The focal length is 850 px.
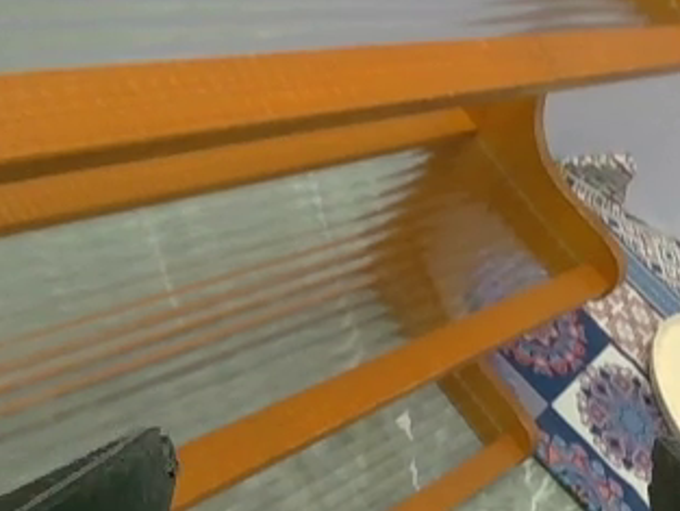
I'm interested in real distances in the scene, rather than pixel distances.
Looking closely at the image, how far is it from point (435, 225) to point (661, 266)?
452 mm

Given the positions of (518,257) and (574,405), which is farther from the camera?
(574,405)

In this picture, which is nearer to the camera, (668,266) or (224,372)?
(224,372)

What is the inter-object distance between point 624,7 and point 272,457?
0.892 ft

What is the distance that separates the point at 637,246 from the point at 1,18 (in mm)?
719

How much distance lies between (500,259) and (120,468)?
0.36 m

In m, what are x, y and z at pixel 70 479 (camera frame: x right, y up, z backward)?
(-0.036, -0.030, -0.116)

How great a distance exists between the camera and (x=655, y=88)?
76.9 cm

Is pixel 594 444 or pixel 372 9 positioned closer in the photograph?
pixel 372 9

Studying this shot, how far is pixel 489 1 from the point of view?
34.0 cm

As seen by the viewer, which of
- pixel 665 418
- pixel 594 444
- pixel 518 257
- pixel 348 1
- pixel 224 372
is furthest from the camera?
pixel 665 418

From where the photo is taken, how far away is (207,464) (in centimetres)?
29.6

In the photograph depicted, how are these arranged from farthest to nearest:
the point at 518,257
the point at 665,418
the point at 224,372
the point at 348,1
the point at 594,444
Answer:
1. the point at 665,418
2. the point at 594,444
3. the point at 518,257
4. the point at 224,372
5. the point at 348,1

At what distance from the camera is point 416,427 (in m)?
0.55

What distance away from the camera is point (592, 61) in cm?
31.7

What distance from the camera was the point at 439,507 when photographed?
49.2 centimetres

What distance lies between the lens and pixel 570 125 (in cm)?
80.5

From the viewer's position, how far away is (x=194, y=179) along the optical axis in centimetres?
37.1

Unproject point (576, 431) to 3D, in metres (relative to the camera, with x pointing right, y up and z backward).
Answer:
(0.178, -0.132, -0.617)

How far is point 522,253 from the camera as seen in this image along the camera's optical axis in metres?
0.48

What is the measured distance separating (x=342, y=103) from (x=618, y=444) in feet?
1.60

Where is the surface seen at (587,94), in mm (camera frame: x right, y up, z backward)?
(228, 147, -780)

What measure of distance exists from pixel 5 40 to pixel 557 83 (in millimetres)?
175
